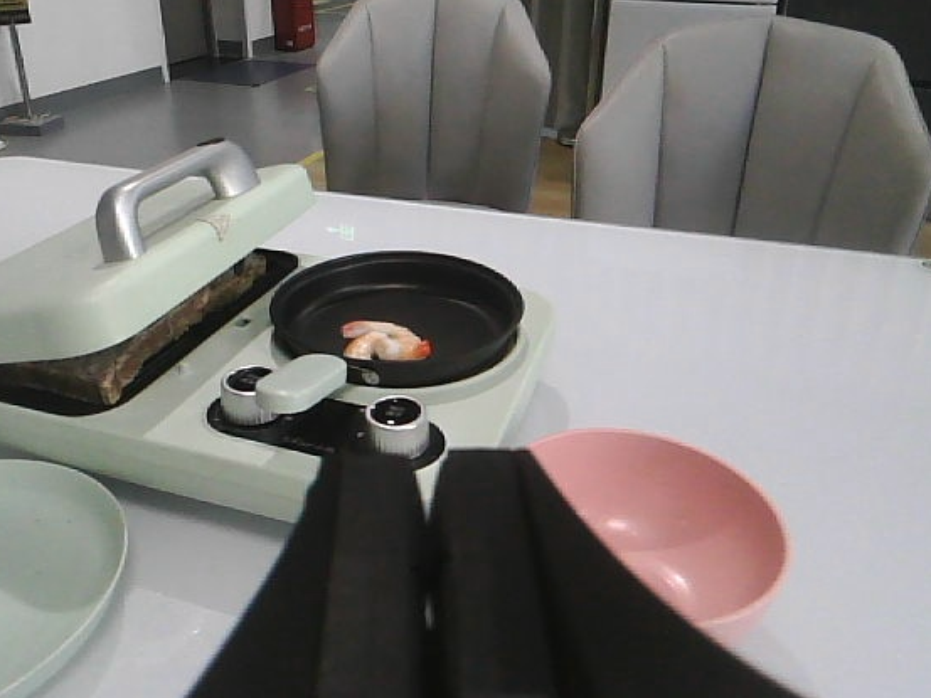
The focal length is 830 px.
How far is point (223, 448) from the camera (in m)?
0.423
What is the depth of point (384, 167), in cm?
182.5
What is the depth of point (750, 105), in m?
1.245
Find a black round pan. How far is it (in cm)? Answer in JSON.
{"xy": [452, 300], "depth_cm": 58.7}
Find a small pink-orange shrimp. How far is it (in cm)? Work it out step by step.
Pixel: (376, 340)
Endpoints: (348, 338), (429, 342)
Span in the image = sqrt((429 - 348)^2 + (342 - 338)^2) = 81 px
True span ≈ 5.0 cm
Distance = focal length * true span / span in the image = 830 * 5.0 / 81 = 51.2 cm
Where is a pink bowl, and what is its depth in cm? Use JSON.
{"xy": [675, 513], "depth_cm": 41.7}
